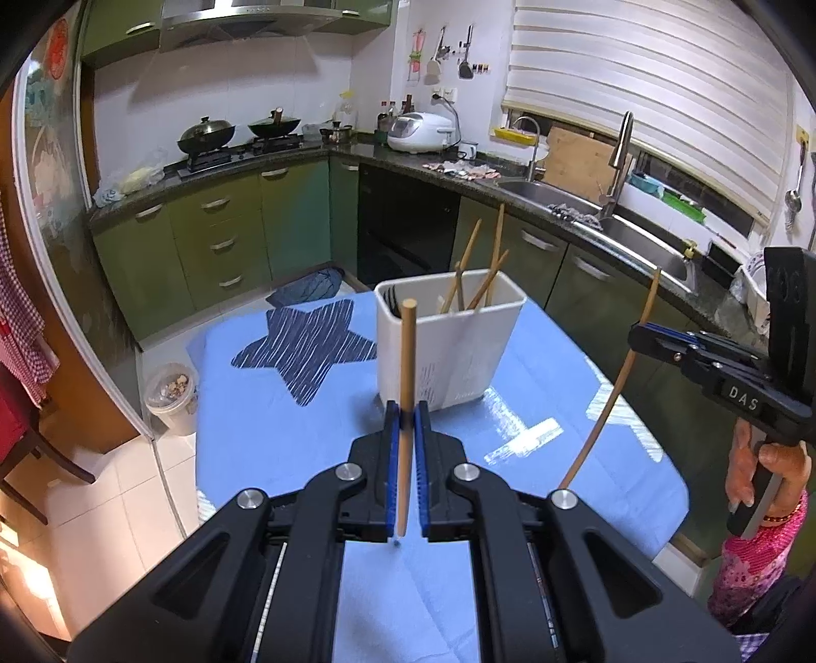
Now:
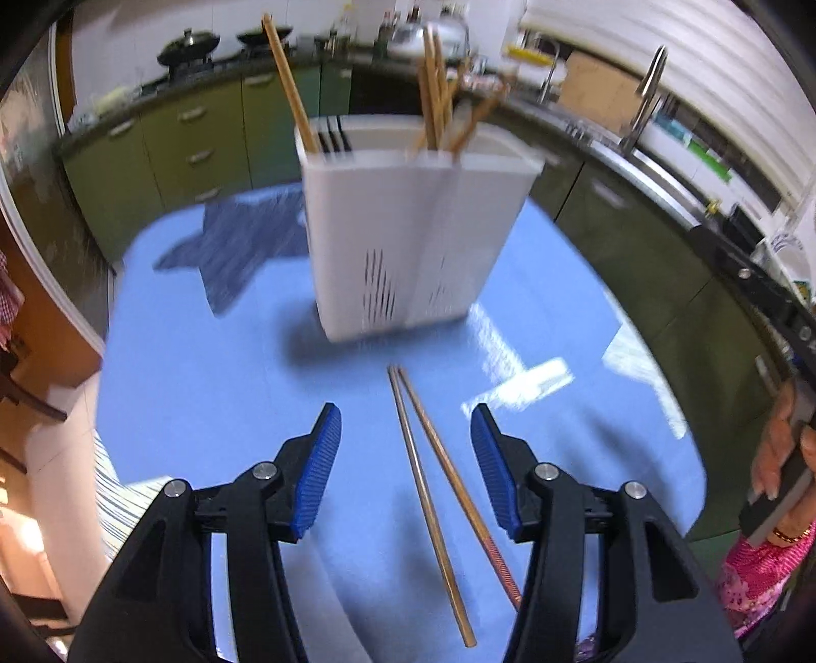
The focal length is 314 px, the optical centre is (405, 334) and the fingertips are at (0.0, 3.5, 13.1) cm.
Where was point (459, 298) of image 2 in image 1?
[478, 384]
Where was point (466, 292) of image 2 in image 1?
[482, 379]
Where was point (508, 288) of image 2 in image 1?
[513, 371]
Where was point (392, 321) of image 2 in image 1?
[434, 404]
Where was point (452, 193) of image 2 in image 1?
[474, 325]
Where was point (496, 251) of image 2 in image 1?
[503, 348]
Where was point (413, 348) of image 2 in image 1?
[448, 421]
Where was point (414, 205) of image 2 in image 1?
[451, 337]
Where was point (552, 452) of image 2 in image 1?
[549, 482]
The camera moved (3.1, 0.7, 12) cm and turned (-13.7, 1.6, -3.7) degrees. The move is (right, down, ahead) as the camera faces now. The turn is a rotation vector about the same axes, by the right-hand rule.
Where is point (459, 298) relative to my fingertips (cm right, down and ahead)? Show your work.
Same point in image 1: (478, 384)
Lens distortion: too large to triangulate
Depth by eye ≈ 25.5 cm
Right of the camera = (x - centre x) * depth / focal length = (459 - 405) * 25.5 / 314 = 4.4 cm
Down from the camera = (y - centre y) * depth / focal length = (298 - 334) * 25.5 / 314 = -2.9 cm
From the fingertips = (right, down, depth) - fingertips = (4.4, -2.9, 25.5) - (0.0, 3.5, 13.1) = (4.4, -6.4, 12.4) cm
Between the fingers? no
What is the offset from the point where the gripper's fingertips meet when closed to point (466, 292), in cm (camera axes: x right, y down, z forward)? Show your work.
Same point in image 1: (482, 379)
Lens distortion: too large to triangulate
Depth by eye ≈ 25.0 cm
Right of the camera = (x - centre x) * depth / focal length = (466 - 405) * 25.0 / 314 = 4.9 cm
Down from the camera = (y - centre y) * depth / focal length = (292 - 334) * 25.0 / 314 = -3.3 cm
From the fingertips = (right, down, depth) - fingertips = (4.9, -3.3, 25.0) - (0.0, 3.5, 13.1) = (4.9, -6.8, 11.9) cm
Between the fingers? no
